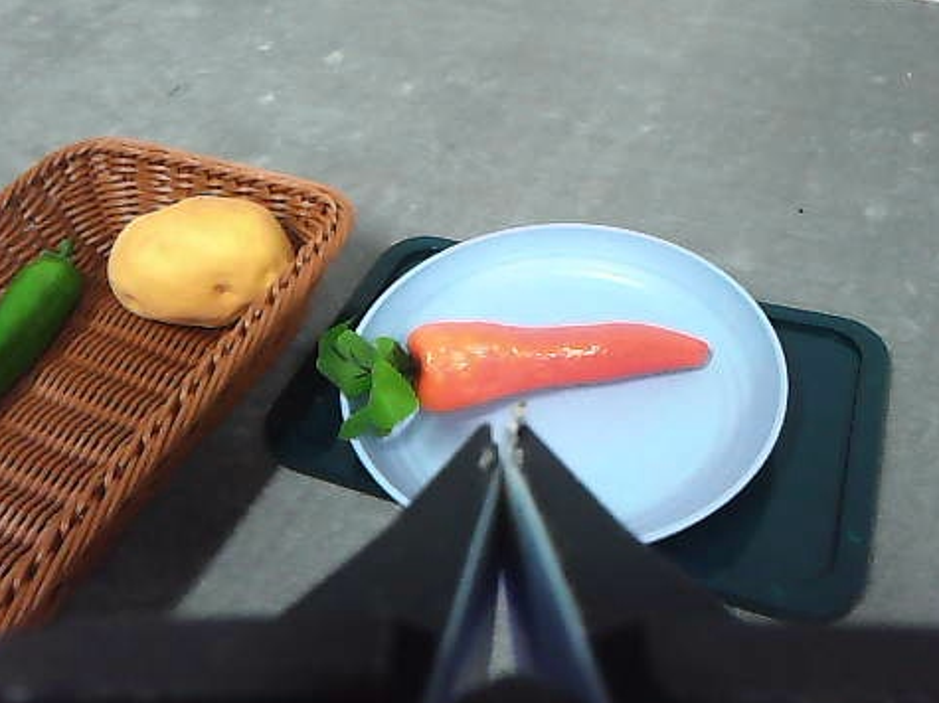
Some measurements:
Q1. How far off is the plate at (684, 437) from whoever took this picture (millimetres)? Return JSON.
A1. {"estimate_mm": 392}

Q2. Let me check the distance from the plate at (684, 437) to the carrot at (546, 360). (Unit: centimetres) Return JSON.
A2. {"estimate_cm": 6.9}

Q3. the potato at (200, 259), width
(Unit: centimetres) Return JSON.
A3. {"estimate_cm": 8.8}

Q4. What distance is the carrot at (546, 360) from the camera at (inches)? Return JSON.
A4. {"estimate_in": 15.7}

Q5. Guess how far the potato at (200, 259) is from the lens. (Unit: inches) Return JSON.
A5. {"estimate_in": 16.4}

